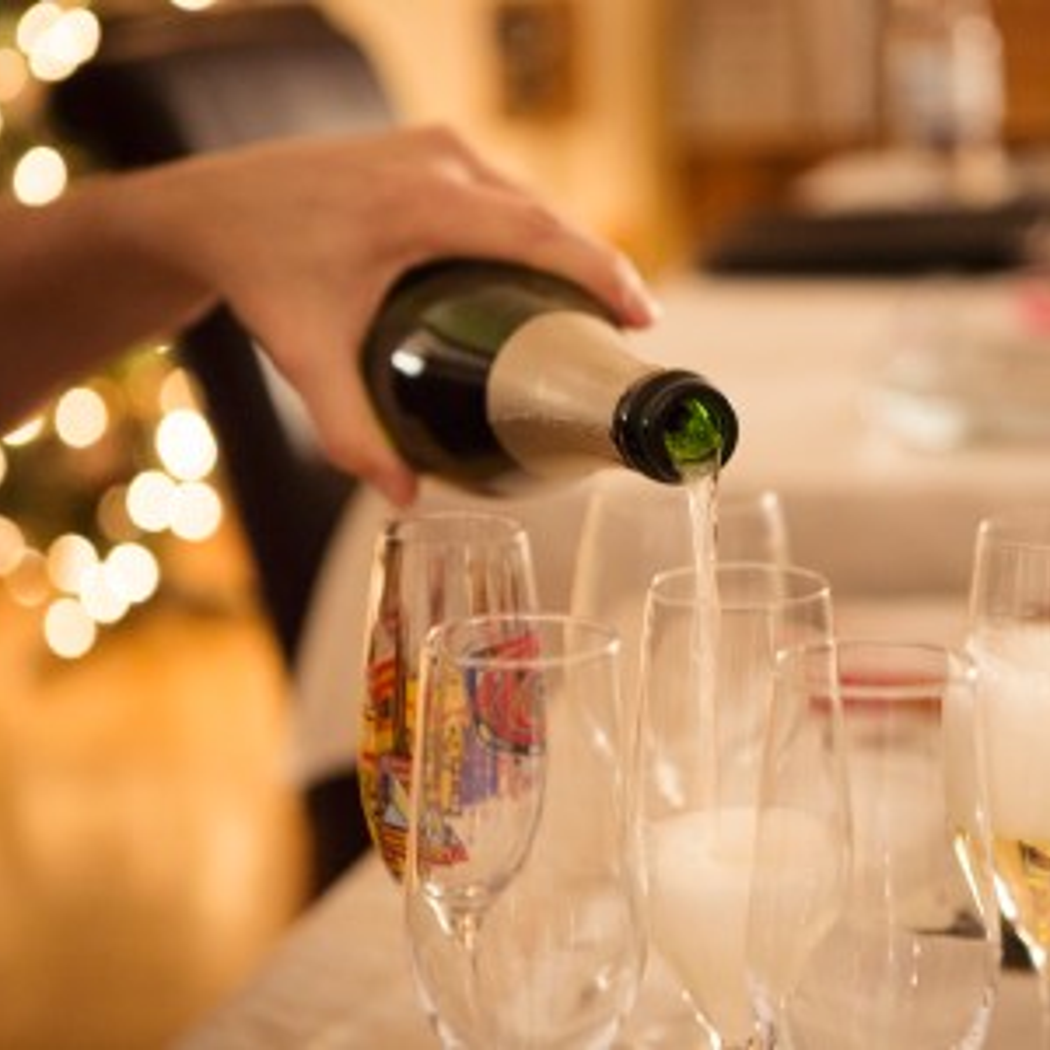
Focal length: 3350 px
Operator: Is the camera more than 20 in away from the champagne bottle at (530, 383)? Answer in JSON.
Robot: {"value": true}
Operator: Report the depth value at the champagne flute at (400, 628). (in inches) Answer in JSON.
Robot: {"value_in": 35.6}
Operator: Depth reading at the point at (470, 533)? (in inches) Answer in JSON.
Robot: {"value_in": 36.0}
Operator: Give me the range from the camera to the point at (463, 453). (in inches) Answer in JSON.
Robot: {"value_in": 39.6}
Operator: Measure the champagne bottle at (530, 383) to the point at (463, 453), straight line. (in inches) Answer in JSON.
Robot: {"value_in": 2.5}
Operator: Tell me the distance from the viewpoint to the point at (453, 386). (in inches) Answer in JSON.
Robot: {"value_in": 38.9}
